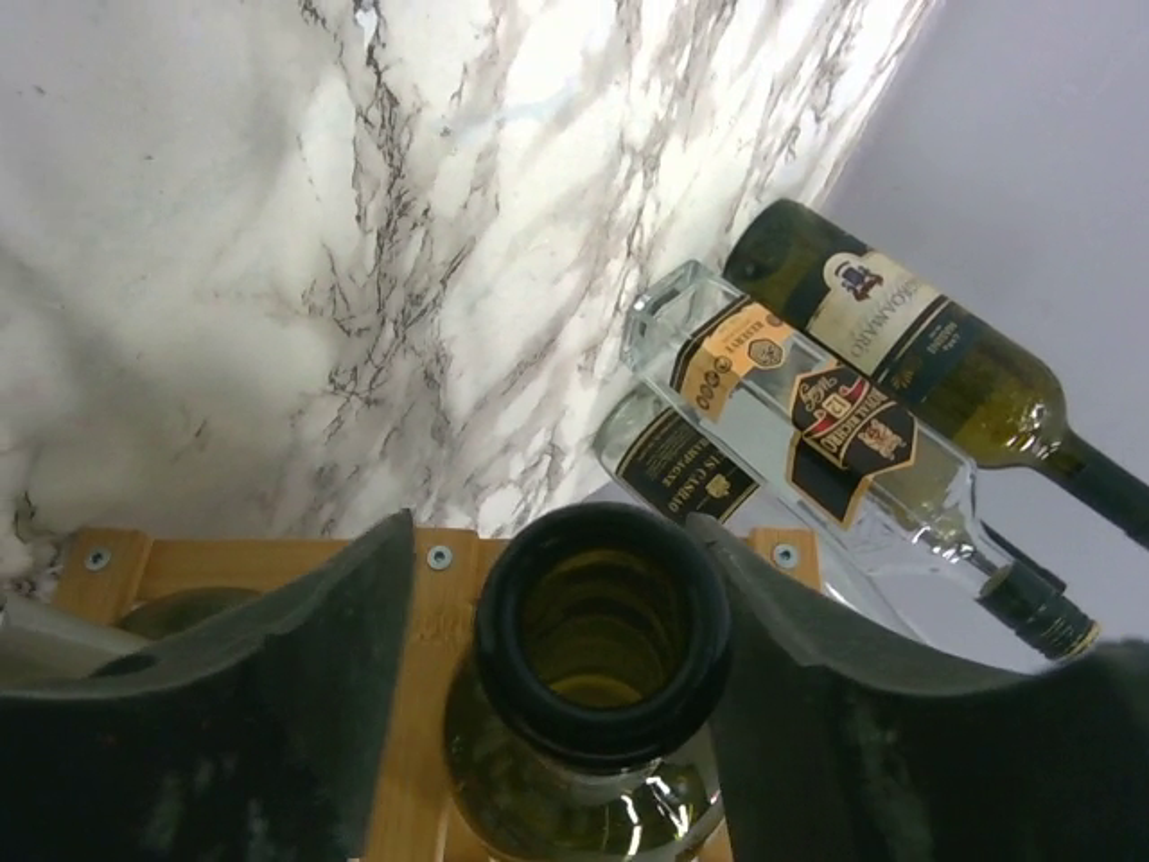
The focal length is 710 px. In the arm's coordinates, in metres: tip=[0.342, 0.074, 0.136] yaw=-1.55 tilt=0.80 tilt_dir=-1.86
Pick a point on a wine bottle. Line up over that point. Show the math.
Wine bottle: at (966, 378)
Spot straight below the gripper: (242, 231)
Offset right in the picture ≈ 0.271 m
Offset up in the picture ≈ -0.199 m
Picture right, in the arm's axes = (cos(yaw), sin(yaw)) = (cos(-1.55), sin(-1.55)) = (0.021, -1.000)
Picture up, in the arm's axes = (-sin(yaw), cos(yaw)) = (1.000, 0.021)
Move = offset right · picture right + offset up · picture up = 0.271 · (0.021, -1.000) + (-0.199) · (1.000, 0.021) = (-0.193, -0.275) m
New position = tip + move = (0.342, 0.074) + (-0.193, -0.275) = (0.149, -0.201) m
Distance to move = √((-0.193)² + (-0.275)²) = 0.336 m
Lined up before the move (within 0.02 m)? 0.336 ≥ 0.02, so no
